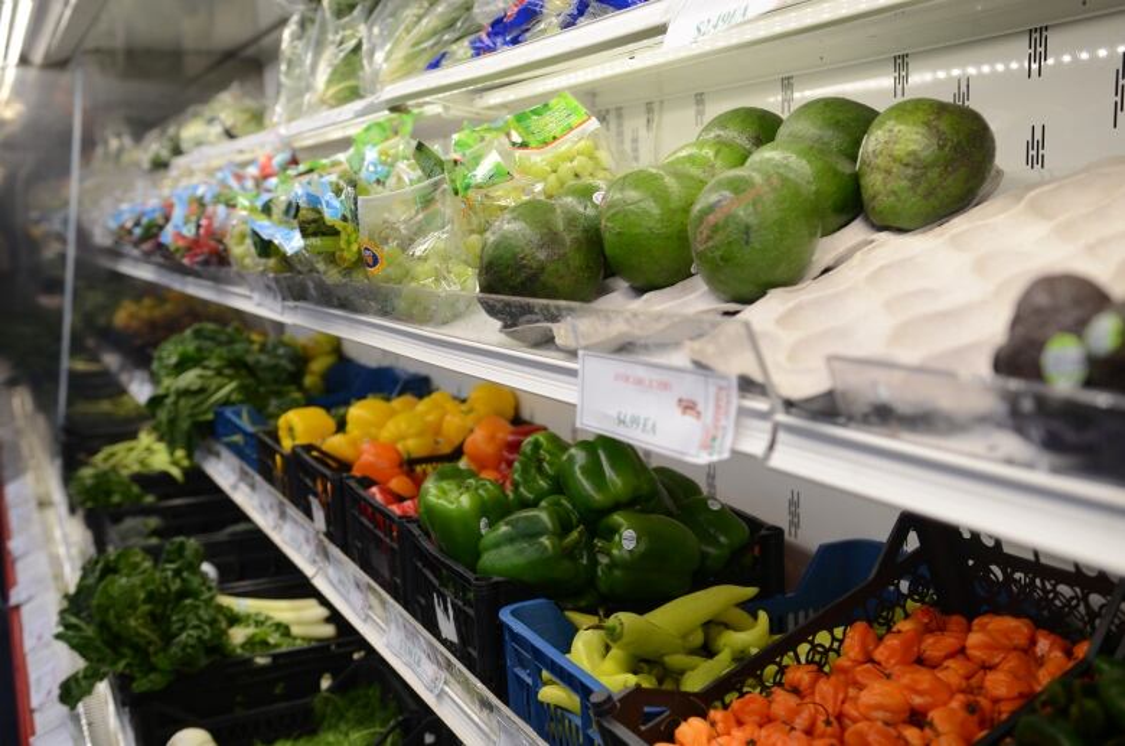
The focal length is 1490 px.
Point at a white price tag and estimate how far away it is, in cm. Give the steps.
Position in the image: (658, 406)
Opposite edges: (579, 384), (733, 426)
Size in the image = √((733 − 579)² + (426 − 384)²) = 160 px
True size ≈ 11.1 cm
Distance = focal length × true size / size in the image = 1490 × 11.1 / 160 = 103.4 cm
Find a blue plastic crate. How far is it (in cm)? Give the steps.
Position in the image: (556, 635)
Opposite edges: (509, 684), (876, 560)
Size in the image = √((876 − 509)² + (684 − 560)²) = 387 px
True size ≈ 34.1 cm
Distance = focal length × true size / size in the image = 1490 × 34.1 / 387 = 131.3 cm
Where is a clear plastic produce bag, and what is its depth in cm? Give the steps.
Position in the image: (416, 253)
Opposite edges: (394, 192), (440, 322)
Size in the image = √((440 − 394)² + (322 − 192)²) = 138 px
True size ≈ 13.8 cm
Distance = focal length × true size / size in the image = 1490 × 13.8 / 138 = 149.0 cm
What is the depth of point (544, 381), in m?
1.181
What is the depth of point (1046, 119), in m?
1.222
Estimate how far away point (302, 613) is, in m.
2.062
